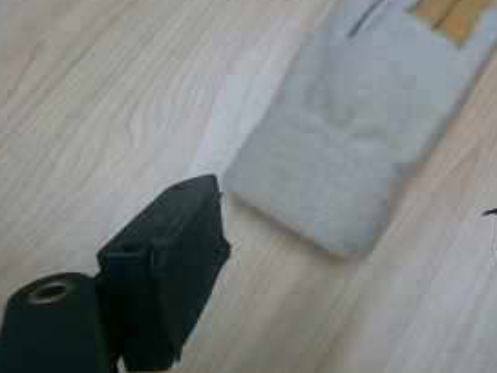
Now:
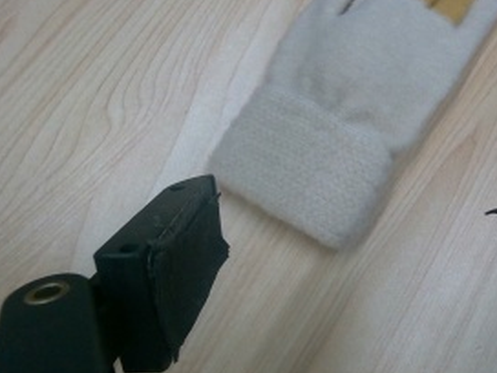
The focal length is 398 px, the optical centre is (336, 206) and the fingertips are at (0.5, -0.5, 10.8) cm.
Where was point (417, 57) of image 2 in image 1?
[422, 77]
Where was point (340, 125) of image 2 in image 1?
[349, 141]
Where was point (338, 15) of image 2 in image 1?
[347, 37]
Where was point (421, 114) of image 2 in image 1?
[425, 131]
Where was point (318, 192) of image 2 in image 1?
[328, 205]
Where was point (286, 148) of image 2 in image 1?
[298, 163]
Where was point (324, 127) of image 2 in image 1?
[334, 143]
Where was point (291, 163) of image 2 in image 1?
[302, 177]
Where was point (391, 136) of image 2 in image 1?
[398, 151]
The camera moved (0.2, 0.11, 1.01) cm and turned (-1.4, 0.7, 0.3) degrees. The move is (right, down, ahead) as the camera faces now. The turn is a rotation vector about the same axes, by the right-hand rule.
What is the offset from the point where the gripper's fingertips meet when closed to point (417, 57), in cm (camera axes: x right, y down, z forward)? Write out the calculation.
Same point in image 1: (422, 77)
Lens distortion: small
Corrected for the turn = (422, 77) rotated by (1.4, -0.7, -0.3) degrees = (417, 66)
Disparity in y = 66 - 57 = 9 px, too small to triangulate
Depth by eye: about 20.0 cm
Right of the camera = (x - centre x) * depth / focal length = (417 - 336) * 20.0 / 398 = 4.1 cm
Down from the camera = (y - centre y) * depth / focal length = (57 - 206) * 20.0 / 398 = -7.5 cm
Offset = (right, down, depth) - fingertips = (4.1, -7.5, 20.0) - (0.5, -0.5, 10.8) = (3.6, -7.0, 9.2) cm
Between the fingers? no
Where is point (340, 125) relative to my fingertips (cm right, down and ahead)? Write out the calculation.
Same point in image 1: (349, 141)
Lens distortion: small
Corrected for the turn = (349, 141) rotated by (1.4, -0.7, -0.3) degrees = (344, 131)
Disparity in y = 131 - 125 = 6 px, too small to triangulate
Depth by eye: about 18.2 cm
Right of the camera = (x - centre x) * depth / focal length = (340 - 336) * 18.2 / 398 = 0.2 cm
Down from the camera = (y - centre y) * depth / focal length = (125 - 206) * 18.2 / 398 = -3.7 cm
Offset = (right, down, depth) - fingertips = (0.2, -3.7, 18.2) - (0.5, -0.5, 10.8) = (-0.3, -3.2, 7.4) cm
Between the fingers? no
